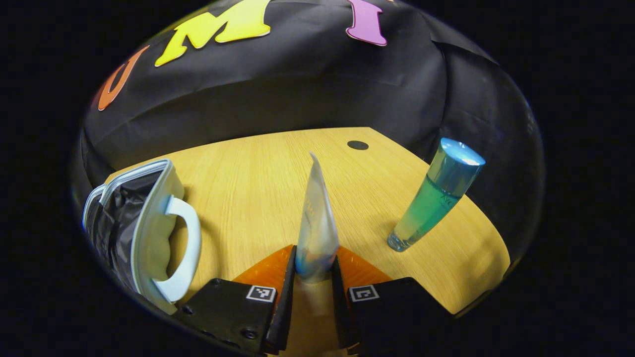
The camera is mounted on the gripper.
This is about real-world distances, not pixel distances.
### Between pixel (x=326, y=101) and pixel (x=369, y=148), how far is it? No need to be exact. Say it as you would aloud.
One hundred ninety-one millimetres

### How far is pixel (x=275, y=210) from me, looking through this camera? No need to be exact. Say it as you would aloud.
One hundred ninety-one millimetres

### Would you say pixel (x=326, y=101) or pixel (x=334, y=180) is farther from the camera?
Pixel (x=326, y=101)

